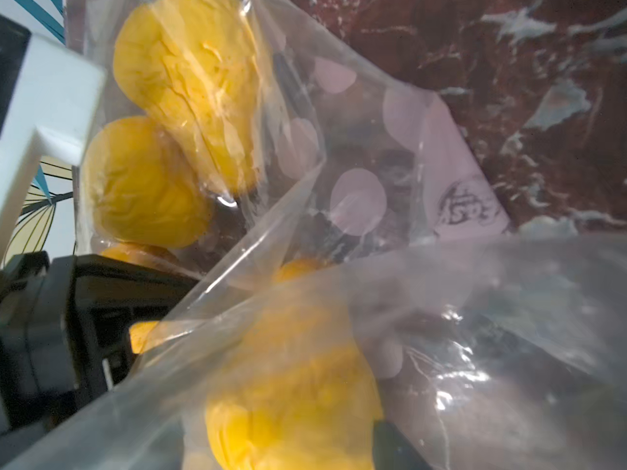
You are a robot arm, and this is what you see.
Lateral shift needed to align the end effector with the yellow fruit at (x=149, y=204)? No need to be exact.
Left by 6 cm.
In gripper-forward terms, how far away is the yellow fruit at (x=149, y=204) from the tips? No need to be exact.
9 cm.
